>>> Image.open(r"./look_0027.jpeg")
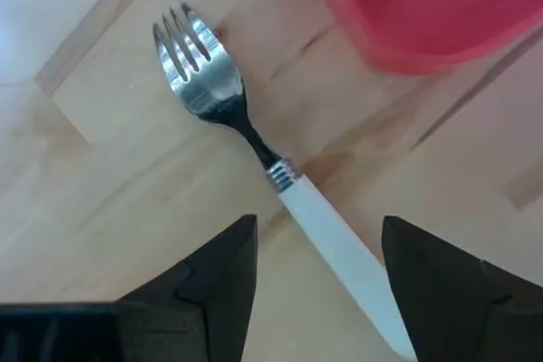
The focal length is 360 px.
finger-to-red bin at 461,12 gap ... 9cm.
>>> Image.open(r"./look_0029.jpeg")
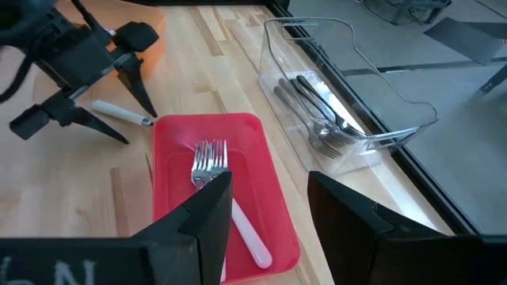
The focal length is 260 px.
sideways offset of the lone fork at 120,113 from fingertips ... Left: 20cm.
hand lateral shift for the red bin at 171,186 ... Left: 11cm.
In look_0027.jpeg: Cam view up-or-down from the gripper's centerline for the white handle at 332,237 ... Down.
